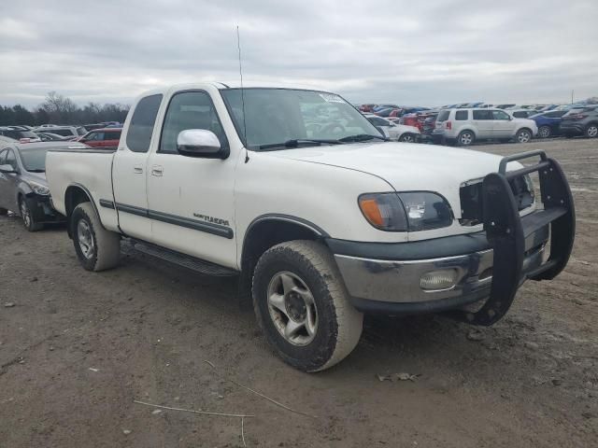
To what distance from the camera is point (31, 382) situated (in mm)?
3549

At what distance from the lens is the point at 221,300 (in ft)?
16.6

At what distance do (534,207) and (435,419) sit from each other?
1821 mm

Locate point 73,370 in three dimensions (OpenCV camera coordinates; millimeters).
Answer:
(-1556, 1009, 3693)

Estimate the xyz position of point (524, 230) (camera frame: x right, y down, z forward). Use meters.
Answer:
(1.37, 0.04, 3.25)

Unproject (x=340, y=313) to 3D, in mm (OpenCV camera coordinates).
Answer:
(242, 519, 3113)

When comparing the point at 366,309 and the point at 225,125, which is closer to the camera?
the point at 366,309

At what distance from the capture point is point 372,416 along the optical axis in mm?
2998

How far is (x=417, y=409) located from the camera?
305 centimetres

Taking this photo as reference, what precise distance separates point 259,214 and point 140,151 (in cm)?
186

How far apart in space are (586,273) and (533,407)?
8.89 feet

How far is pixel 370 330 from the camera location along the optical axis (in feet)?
13.6

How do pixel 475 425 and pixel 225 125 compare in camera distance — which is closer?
pixel 475 425

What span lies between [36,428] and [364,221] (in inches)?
85.4

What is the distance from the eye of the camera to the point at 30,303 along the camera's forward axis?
16.9ft

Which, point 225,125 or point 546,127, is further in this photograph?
point 546,127

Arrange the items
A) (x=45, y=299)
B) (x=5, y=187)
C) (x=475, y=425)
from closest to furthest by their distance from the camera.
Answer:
(x=475, y=425)
(x=45, y=299)
(x=5, y=187)

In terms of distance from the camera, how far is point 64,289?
5570 millimetres

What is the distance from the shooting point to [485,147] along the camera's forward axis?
70.5 ft

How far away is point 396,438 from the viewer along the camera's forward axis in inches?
110

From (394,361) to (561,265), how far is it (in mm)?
1326

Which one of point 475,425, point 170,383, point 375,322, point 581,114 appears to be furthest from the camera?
point 581,114

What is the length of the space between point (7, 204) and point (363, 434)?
947 centimetres
